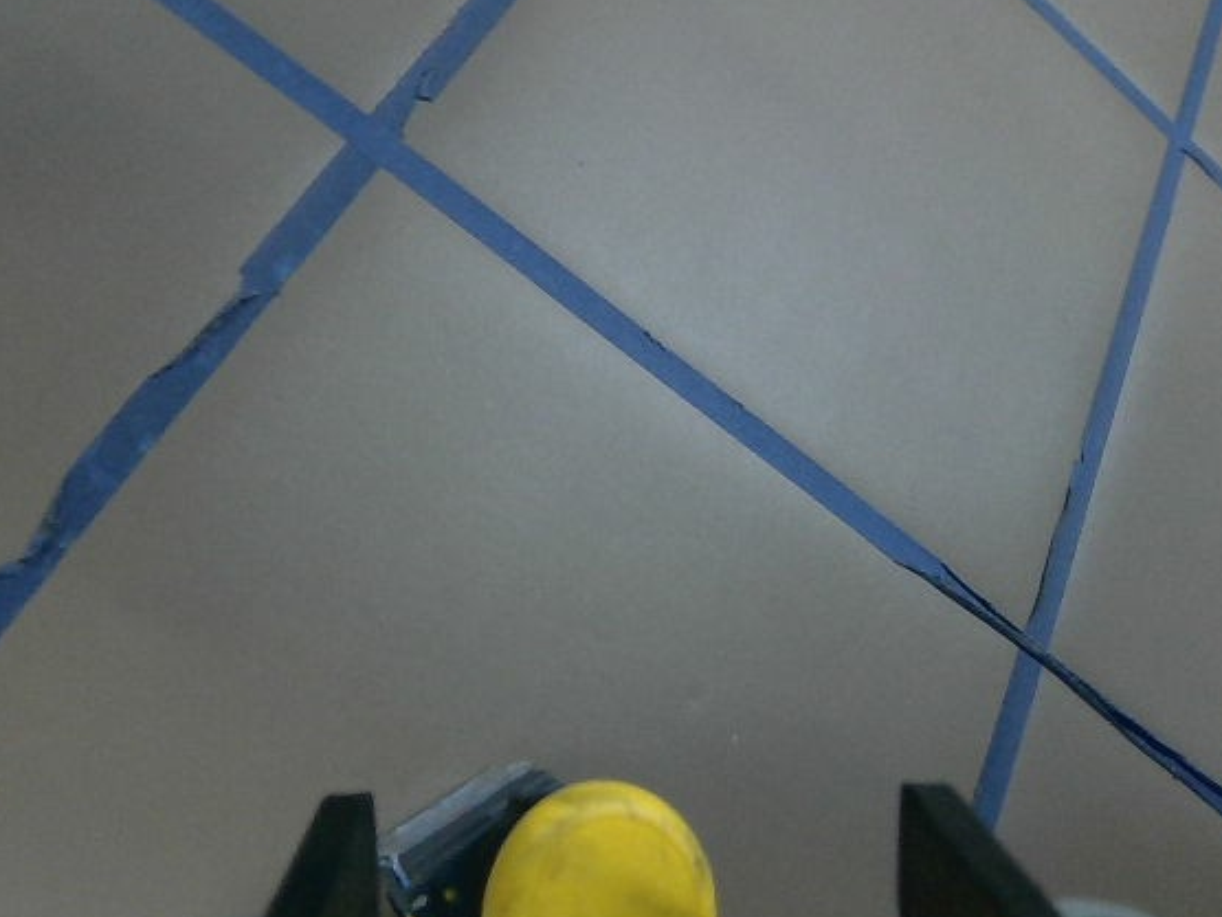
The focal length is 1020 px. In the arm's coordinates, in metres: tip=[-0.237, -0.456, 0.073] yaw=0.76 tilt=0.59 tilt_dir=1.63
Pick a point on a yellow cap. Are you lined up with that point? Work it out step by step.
Yellow cap: at (598, 898)
Going straight down, the gripper lands at: (563, 824)
Gap right in the image ~ 0.005 m
Gap up in the image ~ -0.013 m
Image right, in the arm's axes = (cos(yaw), sin(yaw)) = (cos(0.76), sin(0.76)) = (0.725, 0.689)
Image up, in the arm's axes = (-sin(yaw), cos(yaw)) = (-0.689, 0.725)
Move = gap right * image right + gap up * image up = 0.005 * (0.725, 0.689) + (-0.013) * (-0.689, 0.725) = (0.013, -0.006) m
New position = tip + move = (-0.237, -0.456) + (0.013, -0.006) = (-0.224, -0.462) m
Length of the move = sqrt(0.013**2 + (-0.006)**2) = 0.014 m
Lined up (within 0.02 m)? 0.014 < 0.02, so yes
